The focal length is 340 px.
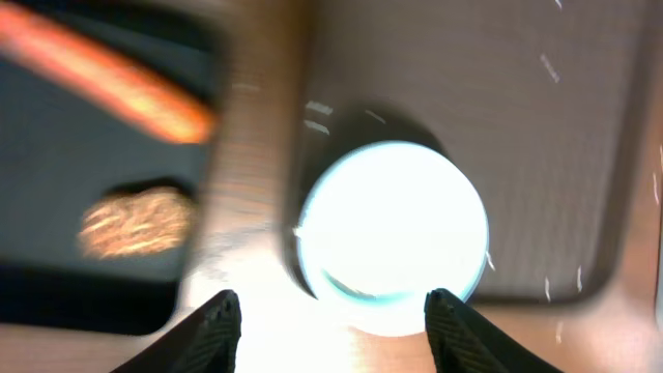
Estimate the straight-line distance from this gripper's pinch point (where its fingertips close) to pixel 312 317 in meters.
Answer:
0.171

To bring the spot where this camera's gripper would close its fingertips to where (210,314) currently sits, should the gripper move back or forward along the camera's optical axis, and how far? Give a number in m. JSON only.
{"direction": "back", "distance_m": 0.021}

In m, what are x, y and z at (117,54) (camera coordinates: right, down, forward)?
(-0.129, -0.079, 0.199)

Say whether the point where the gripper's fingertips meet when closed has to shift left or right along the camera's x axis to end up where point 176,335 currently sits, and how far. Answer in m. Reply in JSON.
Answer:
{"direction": "left", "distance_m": 0.030}

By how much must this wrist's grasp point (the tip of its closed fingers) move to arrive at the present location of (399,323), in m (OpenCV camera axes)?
(0.044, 0.057, 0.127)

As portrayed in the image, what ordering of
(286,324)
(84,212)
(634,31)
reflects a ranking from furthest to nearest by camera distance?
(634,31), (286,324), (84,212)

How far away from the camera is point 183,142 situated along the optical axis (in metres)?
0.202

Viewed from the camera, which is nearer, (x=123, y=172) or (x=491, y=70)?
(x=123, y=172)

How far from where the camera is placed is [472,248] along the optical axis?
0.224 meters

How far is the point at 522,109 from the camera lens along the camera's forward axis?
273mm

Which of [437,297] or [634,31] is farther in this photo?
[634,31]

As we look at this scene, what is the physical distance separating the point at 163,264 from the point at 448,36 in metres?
0.262

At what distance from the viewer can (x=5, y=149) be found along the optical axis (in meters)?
0.200

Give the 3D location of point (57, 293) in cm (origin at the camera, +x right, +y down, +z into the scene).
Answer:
(-17.7, 6.8, 21.3)

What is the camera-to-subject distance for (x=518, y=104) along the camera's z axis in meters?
0.271

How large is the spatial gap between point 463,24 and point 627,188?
8.49 inches

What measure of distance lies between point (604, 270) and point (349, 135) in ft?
0.883

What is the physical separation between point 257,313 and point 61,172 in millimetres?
157

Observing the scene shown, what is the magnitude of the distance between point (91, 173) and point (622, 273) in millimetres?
448

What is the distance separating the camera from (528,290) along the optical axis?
0.955 ft

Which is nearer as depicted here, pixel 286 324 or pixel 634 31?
pixel 286 324

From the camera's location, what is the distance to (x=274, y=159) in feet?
0.776

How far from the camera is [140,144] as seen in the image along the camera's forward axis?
21.5 cm

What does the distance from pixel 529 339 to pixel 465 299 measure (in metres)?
0.084

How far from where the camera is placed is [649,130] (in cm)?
30.5

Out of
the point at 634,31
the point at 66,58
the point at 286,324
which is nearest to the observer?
the point at 66,58

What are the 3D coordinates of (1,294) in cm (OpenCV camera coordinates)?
(-20.3, 6.6, 20.4)
